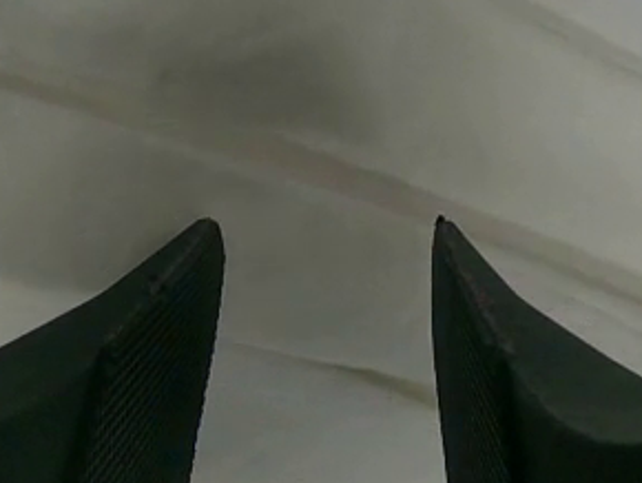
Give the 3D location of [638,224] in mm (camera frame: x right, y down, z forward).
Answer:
(72, -4, 195)

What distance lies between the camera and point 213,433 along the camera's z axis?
0.188 meters

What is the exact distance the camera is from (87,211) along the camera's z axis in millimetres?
162

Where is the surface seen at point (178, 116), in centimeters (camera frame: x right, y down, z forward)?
(-2.6, -2.3, 15.9)

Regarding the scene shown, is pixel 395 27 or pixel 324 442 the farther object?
pixel 324 442

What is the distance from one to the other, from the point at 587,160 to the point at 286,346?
0.075 metres

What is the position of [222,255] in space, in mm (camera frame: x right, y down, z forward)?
(-16, 2, 149)

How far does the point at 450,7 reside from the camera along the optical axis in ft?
0.537

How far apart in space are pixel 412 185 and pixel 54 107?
7.1 centimetres

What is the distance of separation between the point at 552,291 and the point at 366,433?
0.052 metres

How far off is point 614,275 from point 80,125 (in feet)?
0.399

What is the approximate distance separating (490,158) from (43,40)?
0.296 ft

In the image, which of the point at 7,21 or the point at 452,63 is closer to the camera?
the point at 7,21

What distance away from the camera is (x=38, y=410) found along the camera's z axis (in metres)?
0.075

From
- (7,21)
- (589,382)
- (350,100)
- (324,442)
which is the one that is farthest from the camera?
(324,442)

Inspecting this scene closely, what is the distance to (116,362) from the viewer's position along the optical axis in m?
0.091

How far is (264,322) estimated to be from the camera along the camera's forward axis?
181 millimetres

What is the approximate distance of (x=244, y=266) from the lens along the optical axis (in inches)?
6.89

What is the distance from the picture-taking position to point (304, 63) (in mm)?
161

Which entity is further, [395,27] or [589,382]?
[395,27]

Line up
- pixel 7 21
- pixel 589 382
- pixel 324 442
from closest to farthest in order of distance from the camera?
pixel 589 382 → pixel 7 21 → pixel 324 442

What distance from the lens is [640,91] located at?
0.181 metres
